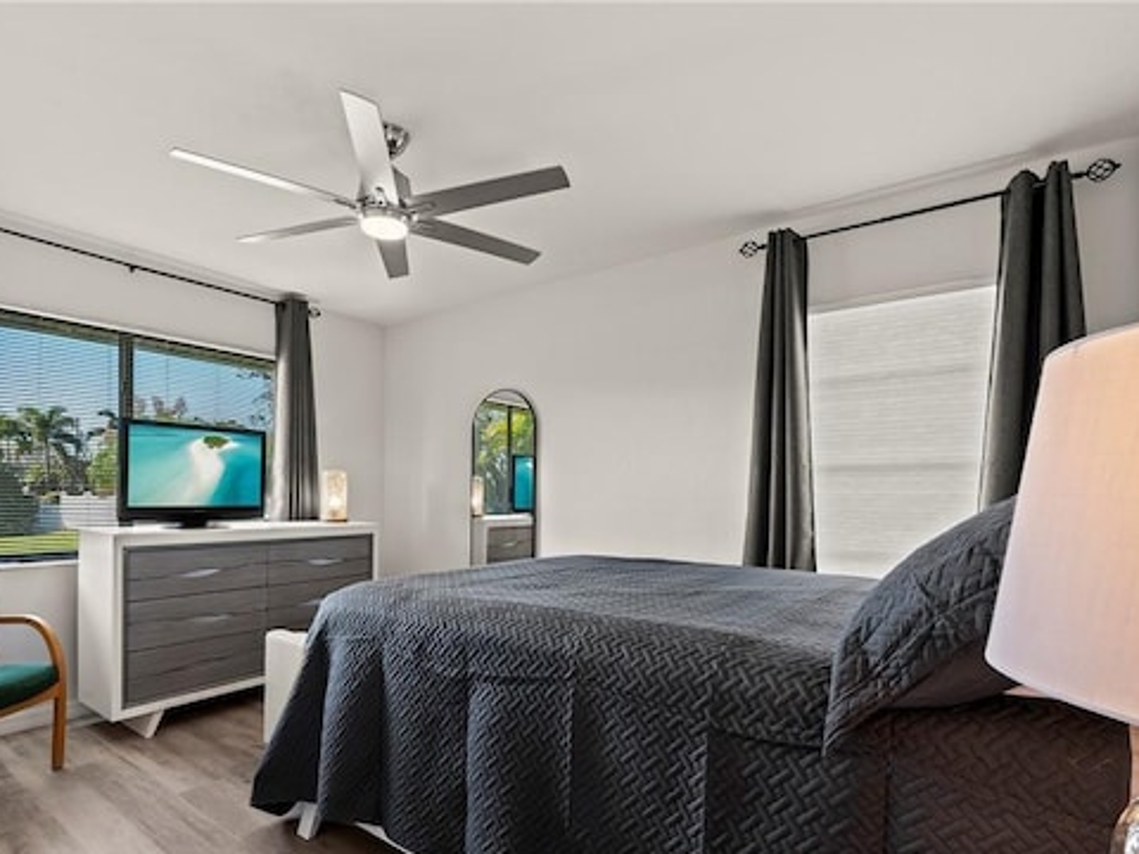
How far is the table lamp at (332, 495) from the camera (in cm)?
444.9
